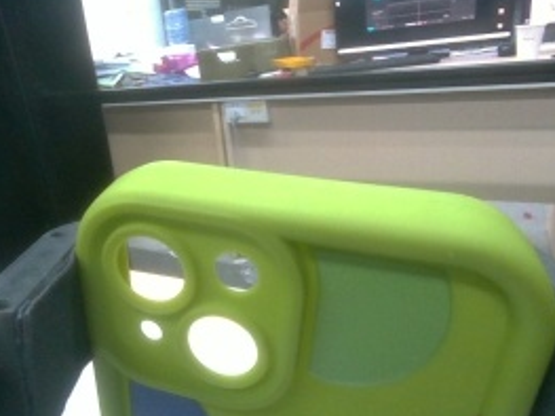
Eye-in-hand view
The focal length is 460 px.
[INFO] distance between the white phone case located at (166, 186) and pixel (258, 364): White phone case not found.
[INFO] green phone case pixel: (323, 330)
